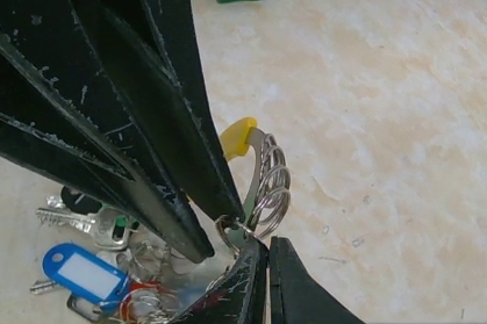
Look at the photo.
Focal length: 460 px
Q1. is the blue tag seen at <72, 267> thinner than 4 centimeters across
A1. yep

Q2. The blue tag seen at <72, 267> — how long is it in centimetres? Number only.
A2. 4.7

